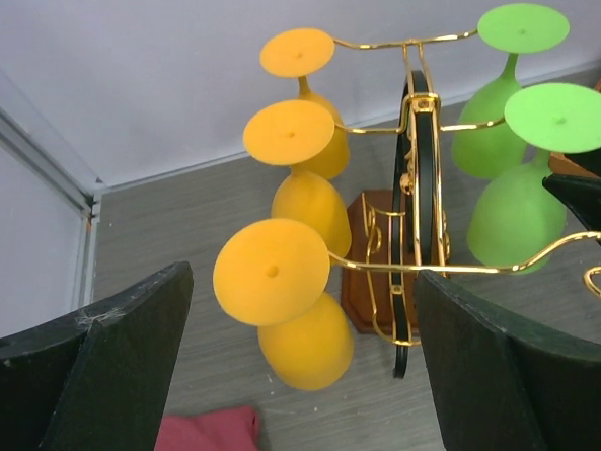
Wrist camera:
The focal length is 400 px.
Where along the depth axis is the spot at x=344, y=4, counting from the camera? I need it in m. 0.526
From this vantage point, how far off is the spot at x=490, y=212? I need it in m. 0.361
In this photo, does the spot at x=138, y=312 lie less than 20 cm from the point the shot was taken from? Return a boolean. True
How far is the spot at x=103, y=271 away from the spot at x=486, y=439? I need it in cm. 62.3
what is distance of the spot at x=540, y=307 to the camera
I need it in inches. 18.8
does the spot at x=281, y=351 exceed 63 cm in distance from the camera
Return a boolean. False
